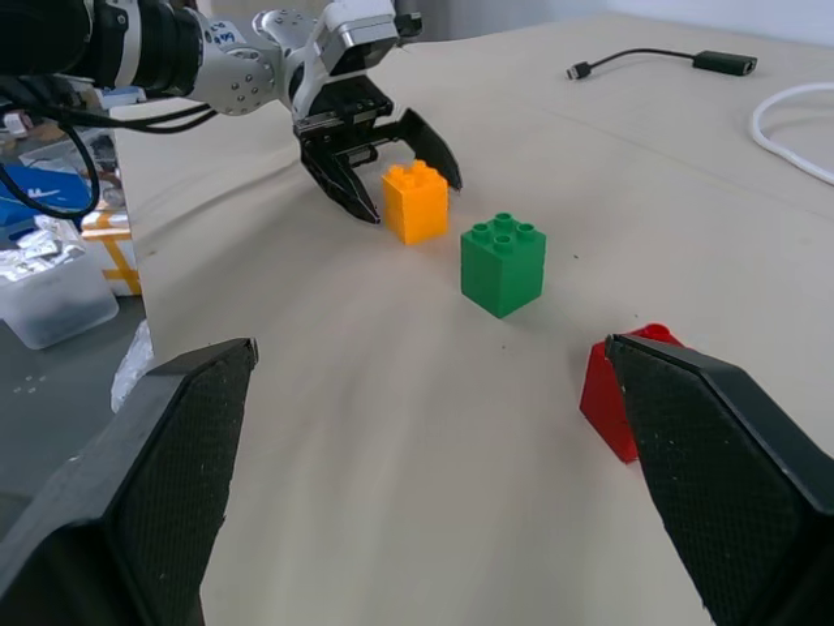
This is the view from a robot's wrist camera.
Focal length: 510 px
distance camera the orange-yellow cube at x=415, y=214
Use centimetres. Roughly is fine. Roughly 32 centimetres from the viewpoint.
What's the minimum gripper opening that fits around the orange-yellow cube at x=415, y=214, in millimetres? Roughly 40 millimetres.
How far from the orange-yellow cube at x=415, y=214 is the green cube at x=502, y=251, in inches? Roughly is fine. Roughly 3 inches in a straight line.
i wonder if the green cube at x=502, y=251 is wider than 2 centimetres yes
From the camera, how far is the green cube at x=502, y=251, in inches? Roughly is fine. 10 inches from the camera.
